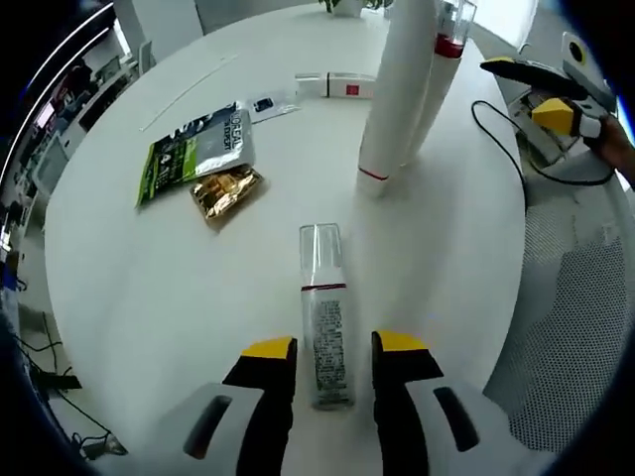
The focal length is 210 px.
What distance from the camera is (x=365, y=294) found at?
0.486 feet

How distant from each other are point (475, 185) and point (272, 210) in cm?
21.4

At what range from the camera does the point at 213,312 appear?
144 millimetres

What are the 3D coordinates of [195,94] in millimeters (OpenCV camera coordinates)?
(-219, -249, 252)

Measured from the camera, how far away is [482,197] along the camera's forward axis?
17.6 cm

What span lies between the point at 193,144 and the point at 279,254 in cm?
17.4

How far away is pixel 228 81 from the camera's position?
0.843ft

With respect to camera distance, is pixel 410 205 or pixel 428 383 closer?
pixel 428 383

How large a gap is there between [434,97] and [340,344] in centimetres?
17.4

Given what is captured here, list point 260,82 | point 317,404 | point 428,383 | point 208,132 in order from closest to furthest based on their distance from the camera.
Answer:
point 428,383 → point 317,404 → point 208,132 → point 260,82

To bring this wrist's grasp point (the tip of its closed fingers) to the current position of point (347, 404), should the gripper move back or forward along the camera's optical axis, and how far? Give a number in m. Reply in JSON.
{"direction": "back", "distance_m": 0.028}

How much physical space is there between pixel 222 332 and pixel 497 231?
27.5 centimetres

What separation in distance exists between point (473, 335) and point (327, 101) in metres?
0.297

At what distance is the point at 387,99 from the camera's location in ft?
0.269

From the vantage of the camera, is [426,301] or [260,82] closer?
[426,301]

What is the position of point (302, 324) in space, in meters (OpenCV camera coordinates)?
(-0.014, 0.063, 0.142)

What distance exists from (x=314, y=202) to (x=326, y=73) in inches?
6.87

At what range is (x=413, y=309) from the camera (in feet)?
0.469

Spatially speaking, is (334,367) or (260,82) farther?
(260,82)

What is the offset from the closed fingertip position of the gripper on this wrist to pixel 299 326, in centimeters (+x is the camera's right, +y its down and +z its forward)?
(-1.4, 1.4, 1.7)

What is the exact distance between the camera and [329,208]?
17.1cm

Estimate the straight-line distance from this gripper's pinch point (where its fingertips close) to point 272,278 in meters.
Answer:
0.049

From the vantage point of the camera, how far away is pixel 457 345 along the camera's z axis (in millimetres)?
131

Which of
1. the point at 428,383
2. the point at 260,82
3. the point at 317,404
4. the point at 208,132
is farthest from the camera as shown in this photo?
the point at 260,82

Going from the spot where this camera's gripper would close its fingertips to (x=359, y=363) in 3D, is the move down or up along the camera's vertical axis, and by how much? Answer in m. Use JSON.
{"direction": "down", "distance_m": 0.041}

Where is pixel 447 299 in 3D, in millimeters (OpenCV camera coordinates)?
(104, 51, 144)

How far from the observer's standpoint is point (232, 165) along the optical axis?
0.182 meters
